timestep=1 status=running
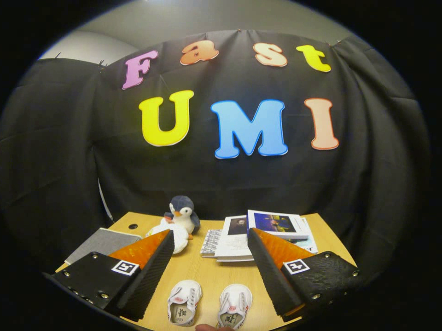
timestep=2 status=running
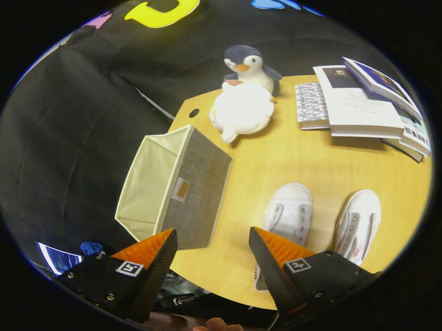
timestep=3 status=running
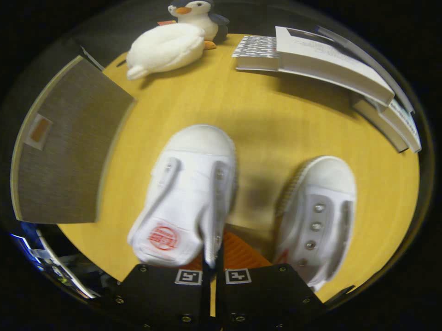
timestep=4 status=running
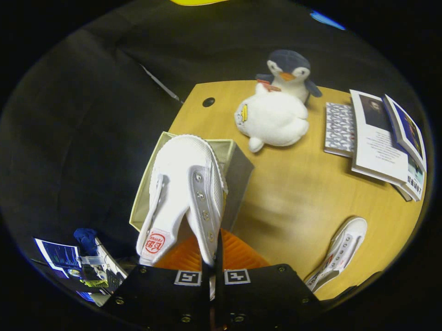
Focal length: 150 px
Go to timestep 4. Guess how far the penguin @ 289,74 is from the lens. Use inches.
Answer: The estimated depth of the penguin @ 289,74 from the camera is 9.9 inches.
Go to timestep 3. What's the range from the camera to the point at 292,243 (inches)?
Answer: The scene depth at the point at 292,243 is 4.1 inches.
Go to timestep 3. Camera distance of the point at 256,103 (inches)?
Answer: The point at 256,103 lies at roughly 7.6 inches from the camera.
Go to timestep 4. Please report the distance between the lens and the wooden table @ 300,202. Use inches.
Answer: Looking through the camera, the wooden table @ 300,202 is about 12.5 inches away.
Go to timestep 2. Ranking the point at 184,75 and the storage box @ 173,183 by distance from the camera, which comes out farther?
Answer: Of the two, the point at 184,75 and the storage box @ 173,183, the farther is the point at 184,75.
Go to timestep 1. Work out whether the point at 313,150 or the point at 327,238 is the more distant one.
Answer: Ranking the point at 313,150 and the point at 327,238 by depth, the farther comes out as the point at 313,150.
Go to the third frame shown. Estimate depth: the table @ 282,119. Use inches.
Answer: Seen from the camera, the table @ 282,119 lies at a depth of 7.2 inches.
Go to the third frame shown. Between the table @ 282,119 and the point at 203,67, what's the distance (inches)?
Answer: The direct distance between the table @ 282,119 and the point at 203,67 works out to 7.7 inches.
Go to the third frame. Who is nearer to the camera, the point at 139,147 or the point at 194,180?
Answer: Between the point at 139,147 and the point at 194,180, the lens is nearest to the point at 194,180.
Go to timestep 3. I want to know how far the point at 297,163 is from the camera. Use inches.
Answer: Relative to the camera, the point at 297,163 sits at a depth of 6.5 inches.
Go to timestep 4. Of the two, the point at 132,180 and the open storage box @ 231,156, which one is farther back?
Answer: Between the point at 132,180 and the open storage box @ 231,156, the one lying at greater depth is the point at 132,180.
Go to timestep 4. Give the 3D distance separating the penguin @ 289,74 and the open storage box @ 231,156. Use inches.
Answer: Between the penguin @ 289,74 and the open storage box @ 231,156, the distance is 10.2 inches.
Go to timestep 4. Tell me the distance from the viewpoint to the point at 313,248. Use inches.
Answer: The z-distance from the camera to the point at 313,248 is 10.1 inches.
